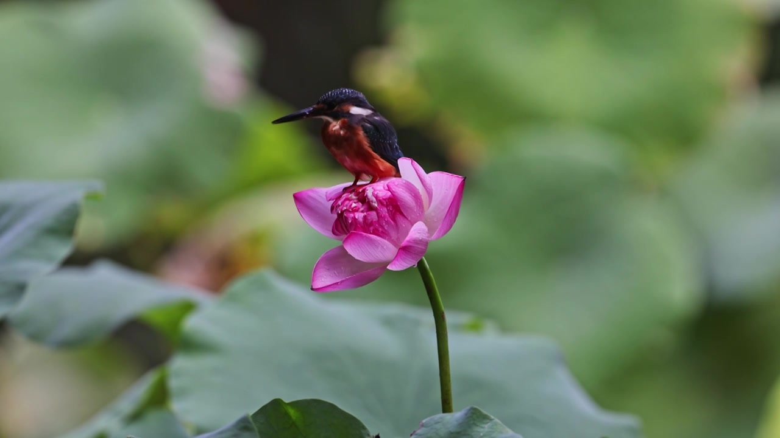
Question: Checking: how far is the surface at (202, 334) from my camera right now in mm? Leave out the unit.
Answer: 1240

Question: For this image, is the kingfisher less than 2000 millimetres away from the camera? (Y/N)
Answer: Y

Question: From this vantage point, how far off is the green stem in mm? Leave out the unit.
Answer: 886

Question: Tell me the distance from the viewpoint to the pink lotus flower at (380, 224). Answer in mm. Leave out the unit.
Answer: 879

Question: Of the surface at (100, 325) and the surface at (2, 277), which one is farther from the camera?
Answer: surface at (100, 325)

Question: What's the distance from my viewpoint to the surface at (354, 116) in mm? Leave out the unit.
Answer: 911

